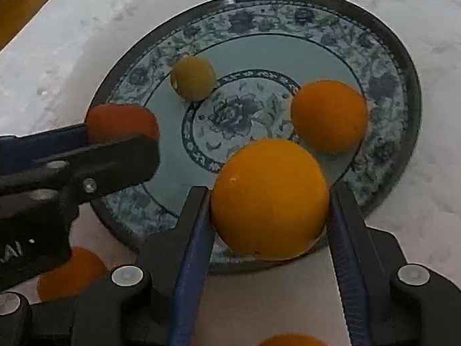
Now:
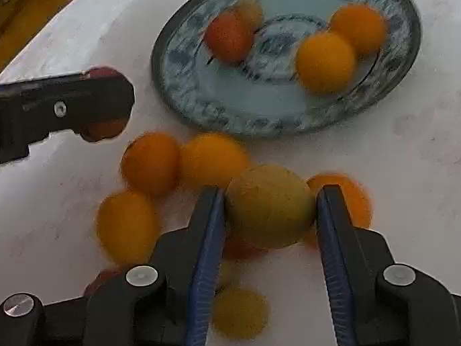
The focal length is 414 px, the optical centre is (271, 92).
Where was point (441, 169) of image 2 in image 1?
hidden
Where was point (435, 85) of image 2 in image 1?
[437, 175]
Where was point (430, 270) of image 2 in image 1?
out of view
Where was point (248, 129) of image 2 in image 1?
hidden
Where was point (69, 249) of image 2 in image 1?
out of view
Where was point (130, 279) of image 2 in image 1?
on the gripper
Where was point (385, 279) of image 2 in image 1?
on the gripper
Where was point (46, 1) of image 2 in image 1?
out of view
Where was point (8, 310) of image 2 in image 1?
on the gripper
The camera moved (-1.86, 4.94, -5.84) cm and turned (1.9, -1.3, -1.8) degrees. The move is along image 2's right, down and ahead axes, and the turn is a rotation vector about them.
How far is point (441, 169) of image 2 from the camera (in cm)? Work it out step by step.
Same point in image 1: hidden, so can't triangulate
Depth by eye ≈ 19.2 cm
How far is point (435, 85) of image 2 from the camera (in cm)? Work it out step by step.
Same point in image 1: (437, 175)
Lens distortion: too large to triangulate
Depth by eye ≈ 22.9 cm
